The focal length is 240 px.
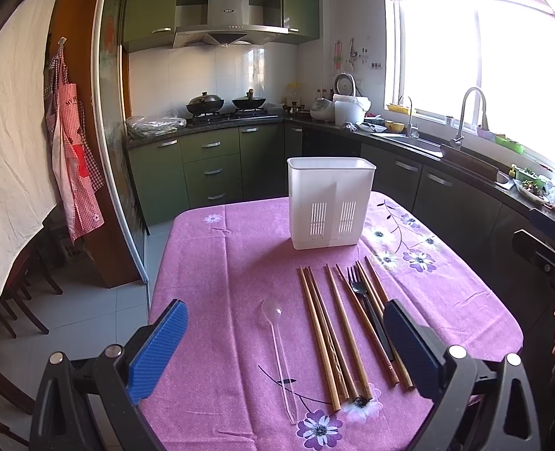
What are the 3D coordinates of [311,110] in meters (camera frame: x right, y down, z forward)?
(0.255, -0.878, 1.638)

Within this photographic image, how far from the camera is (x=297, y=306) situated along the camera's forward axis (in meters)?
0.322

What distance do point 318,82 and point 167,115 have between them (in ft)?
4.755

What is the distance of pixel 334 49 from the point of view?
1711 mm

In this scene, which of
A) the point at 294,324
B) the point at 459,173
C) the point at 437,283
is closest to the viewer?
the point at 294,324

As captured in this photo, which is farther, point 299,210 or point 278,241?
point 278,241

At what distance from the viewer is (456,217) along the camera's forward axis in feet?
2.532

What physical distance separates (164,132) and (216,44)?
39.75 inches

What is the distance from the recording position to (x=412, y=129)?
4.189 feet

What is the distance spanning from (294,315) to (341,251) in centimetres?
17.3

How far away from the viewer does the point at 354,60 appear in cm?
158.5

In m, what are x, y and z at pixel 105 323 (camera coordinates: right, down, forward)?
(-1.001, 0.549, 1.005)

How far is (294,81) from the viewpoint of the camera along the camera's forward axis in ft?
7.351

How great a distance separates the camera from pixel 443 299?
30.6 centimetres

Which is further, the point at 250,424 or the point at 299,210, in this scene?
the point at 299,210

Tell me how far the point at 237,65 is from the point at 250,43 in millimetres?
287

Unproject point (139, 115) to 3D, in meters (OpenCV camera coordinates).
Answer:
(-1.246, -1.011, 1.699)

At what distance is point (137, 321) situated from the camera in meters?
1.048

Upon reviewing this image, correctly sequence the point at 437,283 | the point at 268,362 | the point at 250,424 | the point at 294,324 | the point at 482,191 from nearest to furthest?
1. the point at 250,424
2. the point at 268,362
3. the point at 294,324
4. the point at 437,283
5. the point at 482,191

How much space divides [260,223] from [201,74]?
79.42 inches

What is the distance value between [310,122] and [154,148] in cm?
114.8

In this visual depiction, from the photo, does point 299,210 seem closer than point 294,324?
No

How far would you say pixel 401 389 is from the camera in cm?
19.7
